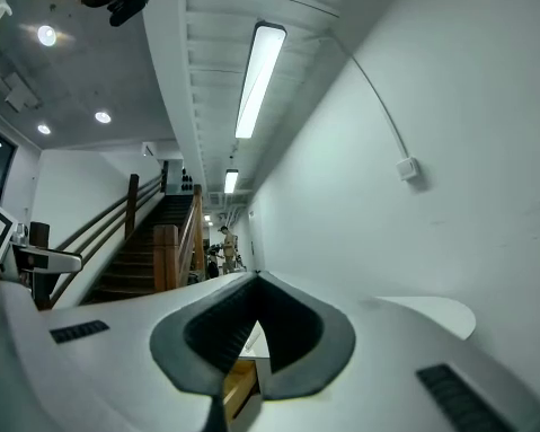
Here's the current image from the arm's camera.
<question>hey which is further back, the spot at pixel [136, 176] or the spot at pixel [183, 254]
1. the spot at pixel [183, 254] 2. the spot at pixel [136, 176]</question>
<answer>2</answer>
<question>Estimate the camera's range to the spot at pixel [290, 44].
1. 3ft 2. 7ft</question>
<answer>1</answer>
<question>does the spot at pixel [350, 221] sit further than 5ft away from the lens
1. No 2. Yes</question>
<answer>1</answer>
